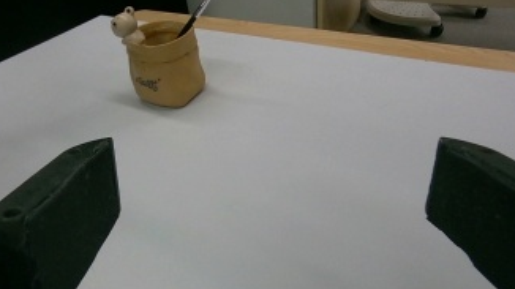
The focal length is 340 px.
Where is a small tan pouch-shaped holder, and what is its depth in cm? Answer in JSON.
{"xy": [166, 67], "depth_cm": 35.6}
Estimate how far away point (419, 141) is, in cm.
29.8
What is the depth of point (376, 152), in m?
0.293
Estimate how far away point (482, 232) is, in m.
0.078
